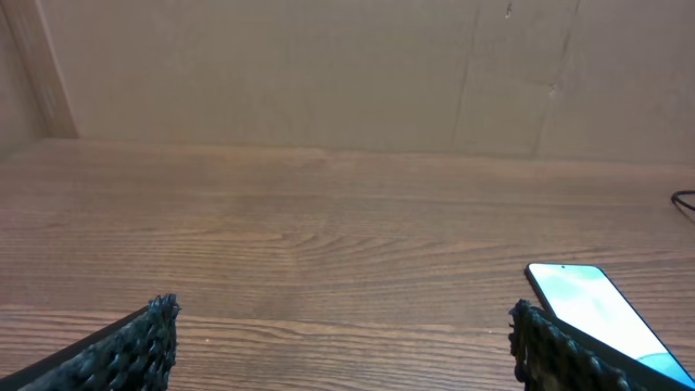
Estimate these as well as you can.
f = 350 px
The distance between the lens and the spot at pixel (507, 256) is 382 mm.
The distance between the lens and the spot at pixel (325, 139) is 620 mm.
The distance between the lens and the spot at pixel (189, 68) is 567 mm.
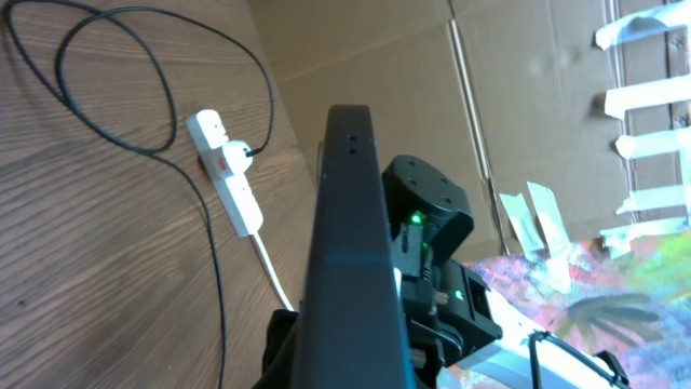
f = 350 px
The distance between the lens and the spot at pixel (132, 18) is 473 mm.
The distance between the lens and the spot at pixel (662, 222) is 837 mm.
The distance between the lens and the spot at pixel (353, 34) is 818 mm.
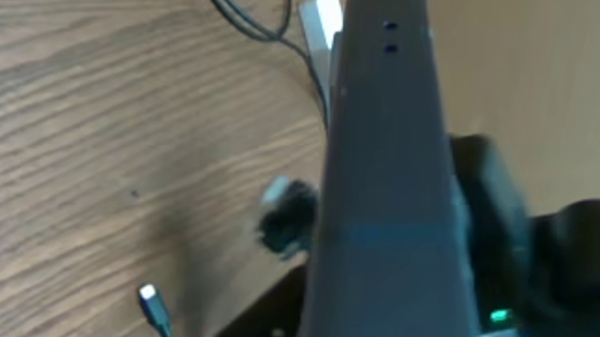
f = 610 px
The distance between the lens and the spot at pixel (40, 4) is 362 mm.
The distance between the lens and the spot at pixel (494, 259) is 321 mm.
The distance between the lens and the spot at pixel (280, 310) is 394 mm.
